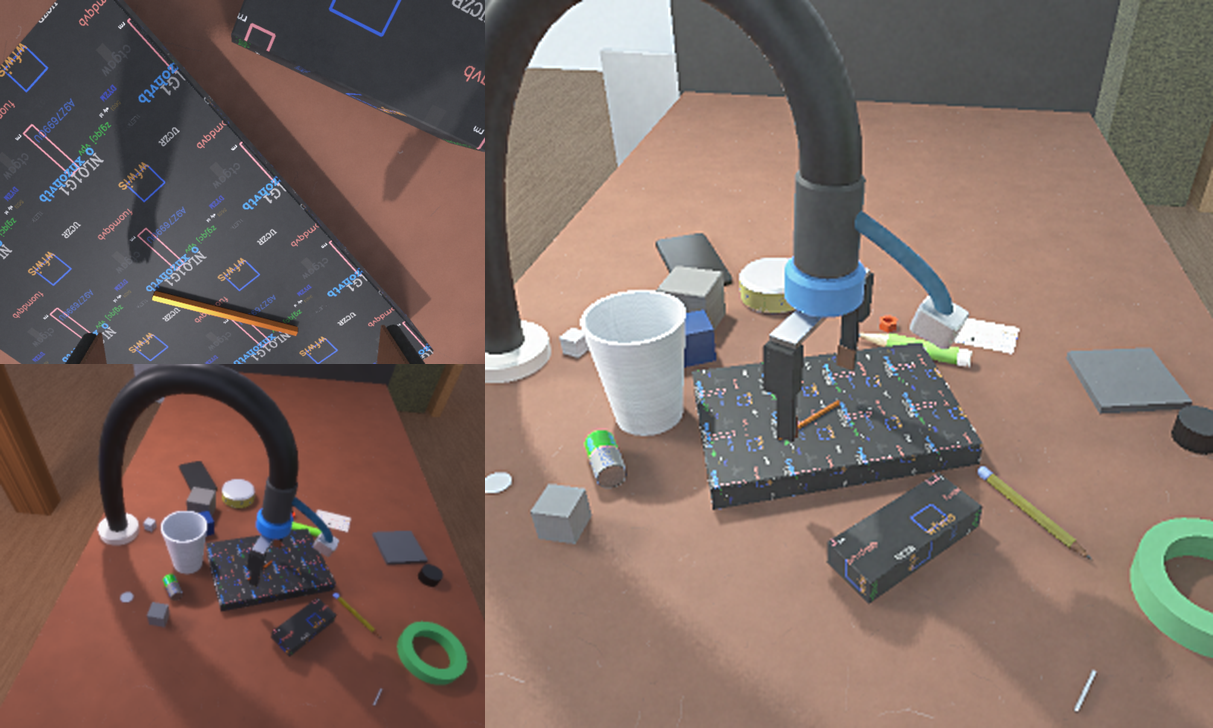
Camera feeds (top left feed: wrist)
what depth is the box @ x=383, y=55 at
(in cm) 12.7 cm.
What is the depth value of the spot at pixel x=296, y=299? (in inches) 6.3 in.
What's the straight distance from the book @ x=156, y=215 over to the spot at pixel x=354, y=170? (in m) 0.104 m.
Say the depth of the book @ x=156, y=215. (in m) 0.144 m.
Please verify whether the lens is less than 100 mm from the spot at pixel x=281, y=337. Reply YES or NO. NO.
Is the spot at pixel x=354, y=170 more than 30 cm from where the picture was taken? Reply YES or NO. NO.
